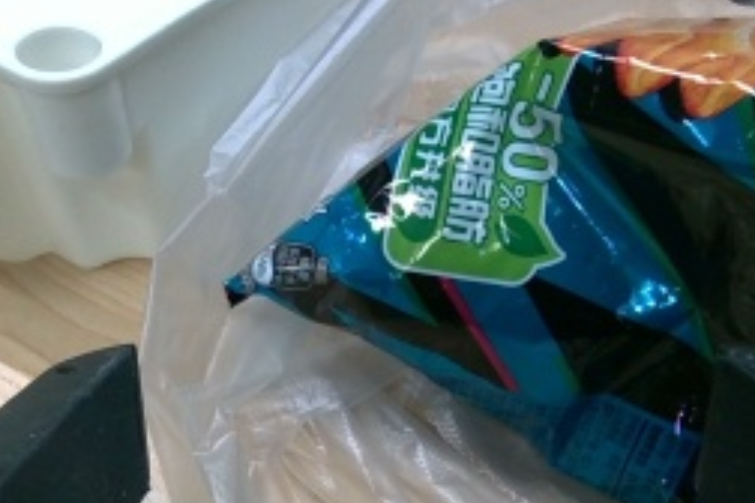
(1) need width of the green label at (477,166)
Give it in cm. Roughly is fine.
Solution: 3 cm
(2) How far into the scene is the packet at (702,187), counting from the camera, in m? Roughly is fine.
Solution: 0.11 m
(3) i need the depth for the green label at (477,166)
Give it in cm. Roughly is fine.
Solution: 13 cm
